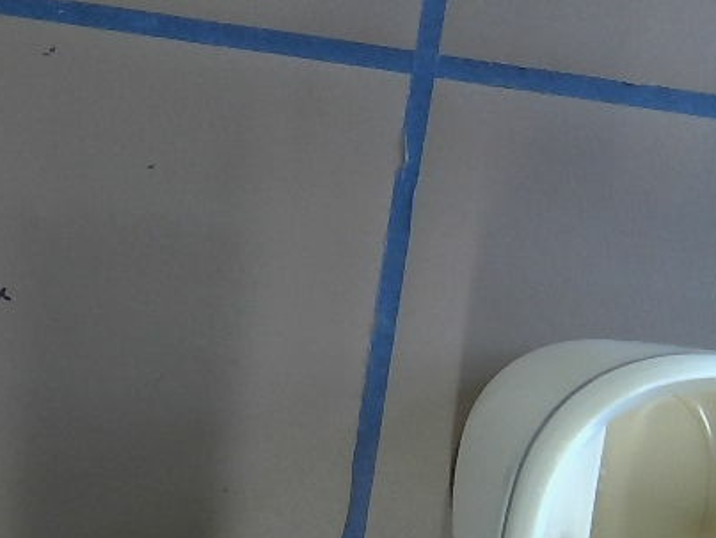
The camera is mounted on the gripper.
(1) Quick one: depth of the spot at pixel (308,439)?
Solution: 35.6 cm or so.
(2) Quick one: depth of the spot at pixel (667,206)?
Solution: 36.3 cm or so.
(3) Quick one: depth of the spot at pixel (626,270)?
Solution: 36.2 cm or so.
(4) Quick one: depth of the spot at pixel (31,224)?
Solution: 35.3 cm or so.
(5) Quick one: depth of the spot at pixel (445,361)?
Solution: 35.9 cm or so.
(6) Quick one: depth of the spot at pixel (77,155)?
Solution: 35.4 cm or so.
